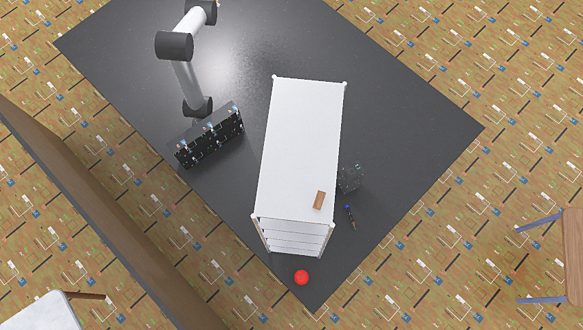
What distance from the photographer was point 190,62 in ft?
4.697

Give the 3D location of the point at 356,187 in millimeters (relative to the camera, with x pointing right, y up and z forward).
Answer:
(273, -94, 1746)

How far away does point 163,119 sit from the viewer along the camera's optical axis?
74.43 inches

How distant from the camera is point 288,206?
1064mm

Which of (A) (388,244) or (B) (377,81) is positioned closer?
(B) (377,81)

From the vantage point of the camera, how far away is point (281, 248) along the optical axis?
1682 mm

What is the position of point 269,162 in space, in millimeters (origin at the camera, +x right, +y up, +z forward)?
(-59, 6, 1105)

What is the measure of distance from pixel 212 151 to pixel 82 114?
125.4cm

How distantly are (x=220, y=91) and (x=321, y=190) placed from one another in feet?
3.388

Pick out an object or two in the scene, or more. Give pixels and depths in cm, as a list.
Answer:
- block (319, 200): 104.8 cm
- box (207, 135): 167.7 cm
- ball (301, 277): 159.8 cm

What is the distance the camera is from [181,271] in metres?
2.268

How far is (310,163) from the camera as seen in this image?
3.618 ft

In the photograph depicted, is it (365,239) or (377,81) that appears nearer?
(365,239)

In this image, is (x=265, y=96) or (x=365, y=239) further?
(x=265, y=96)

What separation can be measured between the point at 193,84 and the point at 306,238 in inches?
27.29

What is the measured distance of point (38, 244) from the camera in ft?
7.631

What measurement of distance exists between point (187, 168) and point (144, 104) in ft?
1.288

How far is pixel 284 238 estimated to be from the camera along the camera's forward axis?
53.79 inches
